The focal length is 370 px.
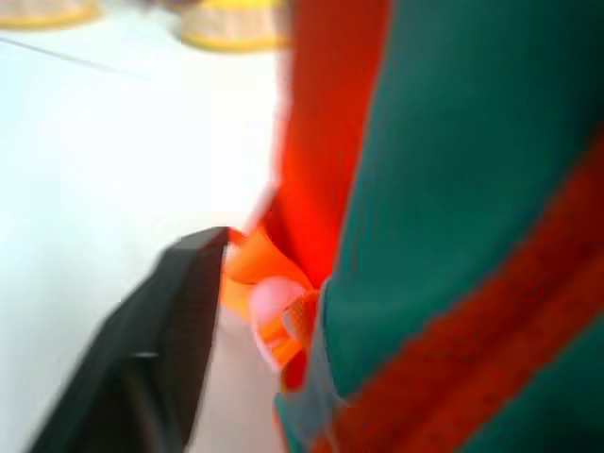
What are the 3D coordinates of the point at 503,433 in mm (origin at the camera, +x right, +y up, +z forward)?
(25, -25, 44)

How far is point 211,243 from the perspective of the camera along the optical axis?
8.7 centimetres

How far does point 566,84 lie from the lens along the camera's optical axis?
0.138 ft

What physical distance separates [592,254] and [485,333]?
0.59 inches

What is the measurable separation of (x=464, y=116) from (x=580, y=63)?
0.53 inches

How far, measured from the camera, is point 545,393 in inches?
1.60

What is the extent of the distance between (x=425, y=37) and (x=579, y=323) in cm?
3.7

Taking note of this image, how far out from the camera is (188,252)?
0.08 metres

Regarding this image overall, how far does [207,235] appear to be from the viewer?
9.1 centimetres

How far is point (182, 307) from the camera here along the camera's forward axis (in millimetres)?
66

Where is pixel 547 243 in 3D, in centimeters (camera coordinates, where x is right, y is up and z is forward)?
(2.8, -0.2, 4.1)

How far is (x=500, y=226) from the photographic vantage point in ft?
0.16

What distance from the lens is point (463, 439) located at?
0.05 meters

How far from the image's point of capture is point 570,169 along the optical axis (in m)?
0.04

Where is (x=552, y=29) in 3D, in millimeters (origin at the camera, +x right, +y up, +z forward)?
(26, 20, 37)
